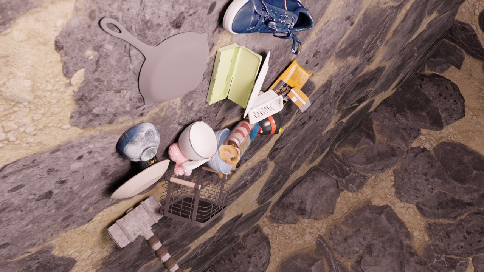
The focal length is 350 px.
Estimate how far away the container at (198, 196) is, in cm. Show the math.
Edge pixels: (161, 196), (226, 196)
Real span: about 21.4 cm
Span in the image = 226 - 161 = 65 px
Depth = focal length * real span / span in the image = 350 * 21.4 / 65 = 115.2 cm
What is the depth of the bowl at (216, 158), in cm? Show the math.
Edge pixels: (228, 128), (217, 171)
Real span: about 14.9 cm
Span in the image = sqrt((228 - 217)^2 + (171 - 128)^2) = 44 px
Depth = focal length * real span / span in the image = 350 * 14.9 / 44 = 118.5 cm
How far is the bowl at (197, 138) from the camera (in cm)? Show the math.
Edge pixels: (197, 121), (197, 160)
Real span: about 11.5 cm
Span in the image = 160 - 121 = 39 px
Depth = focal length * real span / span in the image = 350 * 11.5 / 39 = 103.2 cm
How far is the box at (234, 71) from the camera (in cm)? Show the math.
Edge pixels: (235, 43), (223, 99)
Real span: about 15.7 cm
Span in the image = sqrt((235 - 223)^2 + (99 - 43)^2) = 57 px
Depth = focal length * real span / span in the image = 350 * 15.7 / 57 = 96.4 cm
